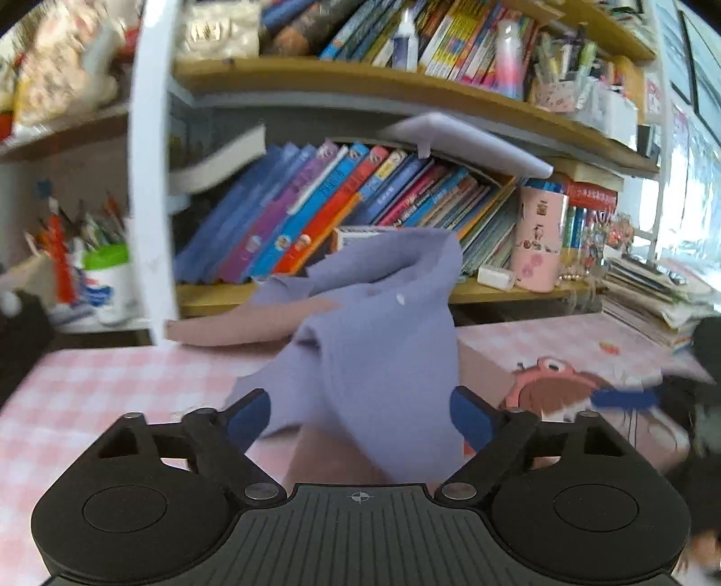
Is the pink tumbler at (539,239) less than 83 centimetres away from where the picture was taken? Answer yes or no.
yes
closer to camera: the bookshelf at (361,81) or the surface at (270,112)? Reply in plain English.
Between the bookshelf at (361,81) and the surface at (270,112), the one that comes first in depth is the bookshelf at (361,81).
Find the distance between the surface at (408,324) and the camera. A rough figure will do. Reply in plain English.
The surface at (408,324) has a depth from the camera of 26 centimetres.
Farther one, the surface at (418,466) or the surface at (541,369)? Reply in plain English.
Comparing the surface at (541,369) and the surface at (418,466), the more distant object is the surface at (541,369).
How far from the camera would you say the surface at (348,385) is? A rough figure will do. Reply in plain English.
Relative to the camera, the surface at (348,385) sits at a depth of 21 centimetres.
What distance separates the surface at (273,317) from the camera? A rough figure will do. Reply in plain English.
The surface at (273,317) has a depth from the camera of 32 centimetres.
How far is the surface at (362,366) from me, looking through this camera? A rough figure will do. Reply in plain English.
Looking through the camera, the surface at (362,366) is about 22 centimetres away.
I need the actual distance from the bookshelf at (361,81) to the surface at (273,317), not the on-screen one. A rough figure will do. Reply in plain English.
The actual distance between the bookshelf at (361,81) and the surface at (273,317) is close to 31 centimetres.
